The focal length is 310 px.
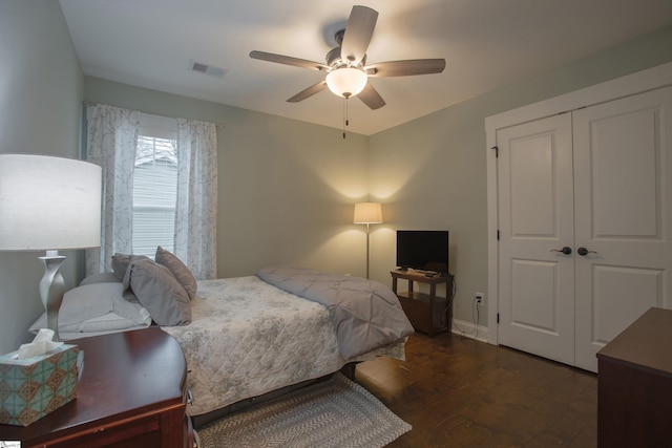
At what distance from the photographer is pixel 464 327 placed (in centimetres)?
347

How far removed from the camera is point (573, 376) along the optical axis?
252 cm

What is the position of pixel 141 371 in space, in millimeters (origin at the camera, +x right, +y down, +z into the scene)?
(-601, 456, 959)

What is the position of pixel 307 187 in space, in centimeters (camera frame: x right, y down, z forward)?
(-39, -50, 425)

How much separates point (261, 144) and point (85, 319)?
2758 millimetres

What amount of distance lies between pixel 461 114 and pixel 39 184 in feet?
12.1

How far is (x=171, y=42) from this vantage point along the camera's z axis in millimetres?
2436

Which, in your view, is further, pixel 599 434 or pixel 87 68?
pixel 87 68

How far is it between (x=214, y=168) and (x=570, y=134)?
3.48 m

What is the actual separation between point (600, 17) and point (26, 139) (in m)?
3.38

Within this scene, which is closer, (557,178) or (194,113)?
(557,178)

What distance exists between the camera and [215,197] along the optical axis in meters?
3.45

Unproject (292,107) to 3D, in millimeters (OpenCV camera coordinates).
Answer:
(-524, -1402, 3742)

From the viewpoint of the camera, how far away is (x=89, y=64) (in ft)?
9.05

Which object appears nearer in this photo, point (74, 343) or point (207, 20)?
point (74, 343)

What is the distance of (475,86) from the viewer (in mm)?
3146

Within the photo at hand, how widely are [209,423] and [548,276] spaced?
2.97 metres

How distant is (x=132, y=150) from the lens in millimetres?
3016

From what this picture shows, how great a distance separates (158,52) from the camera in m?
2.58

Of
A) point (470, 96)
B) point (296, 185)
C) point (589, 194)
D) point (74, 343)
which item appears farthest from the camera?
point (296, 185)

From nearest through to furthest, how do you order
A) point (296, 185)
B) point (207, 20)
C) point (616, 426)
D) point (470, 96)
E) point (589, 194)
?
1. point (616, 426)
2. point (207, 20)
3. point (589, 194)
4. point (470, 96)
5. point (296, 185)

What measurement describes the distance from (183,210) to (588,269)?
384cm

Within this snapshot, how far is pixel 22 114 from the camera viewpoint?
1281mm
